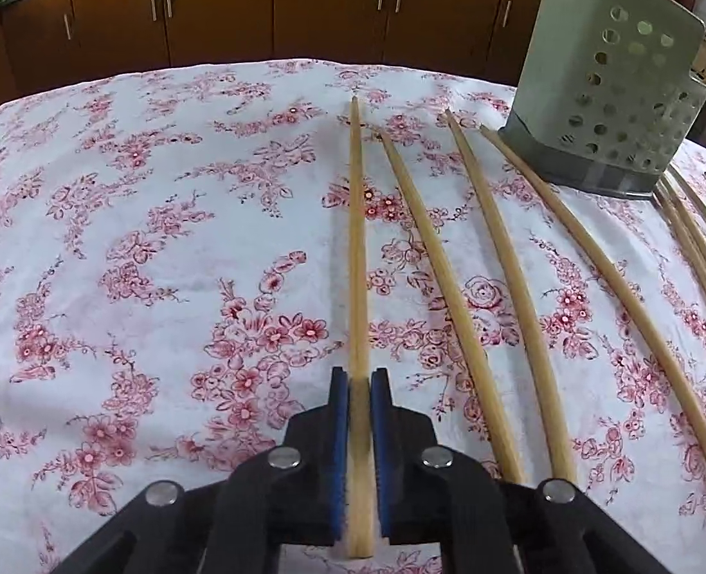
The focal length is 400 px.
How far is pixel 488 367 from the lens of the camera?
135mm

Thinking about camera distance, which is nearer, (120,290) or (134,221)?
(120,290)

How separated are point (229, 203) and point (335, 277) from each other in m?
0.067

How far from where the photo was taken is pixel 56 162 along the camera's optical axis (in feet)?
0.639

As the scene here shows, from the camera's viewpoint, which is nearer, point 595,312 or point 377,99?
point 595,312

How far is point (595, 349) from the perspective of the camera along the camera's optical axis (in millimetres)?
143

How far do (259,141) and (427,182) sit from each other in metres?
0.098

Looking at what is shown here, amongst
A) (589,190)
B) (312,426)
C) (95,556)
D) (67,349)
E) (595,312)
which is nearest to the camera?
(95,556)

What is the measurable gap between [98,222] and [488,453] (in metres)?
0.196

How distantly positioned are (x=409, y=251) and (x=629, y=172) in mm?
172

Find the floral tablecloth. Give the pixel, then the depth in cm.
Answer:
[103, 252], 15.2 cm

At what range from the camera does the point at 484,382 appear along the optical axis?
129 millimetres

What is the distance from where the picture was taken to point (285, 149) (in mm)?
209

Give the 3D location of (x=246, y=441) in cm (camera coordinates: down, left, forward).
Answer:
(4.7, 3.3, 11.1)

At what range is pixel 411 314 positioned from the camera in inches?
5.78

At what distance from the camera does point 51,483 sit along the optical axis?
90 mm

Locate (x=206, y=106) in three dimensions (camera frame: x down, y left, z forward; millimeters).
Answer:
(-124, 102, 239)

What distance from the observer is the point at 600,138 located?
0.617 feet
